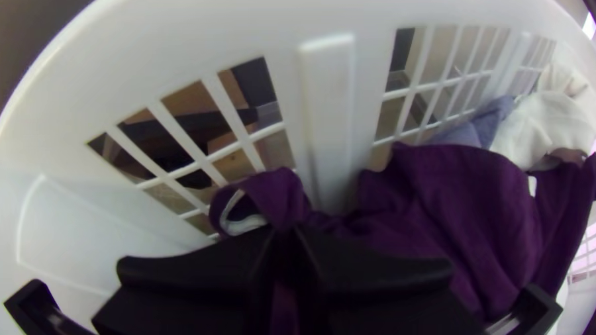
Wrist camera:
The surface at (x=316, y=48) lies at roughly 6.4 centimeters from the camera.
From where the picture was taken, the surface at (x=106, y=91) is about 5.0 centimeters away.
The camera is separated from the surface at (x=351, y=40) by 6.5 centimeters.
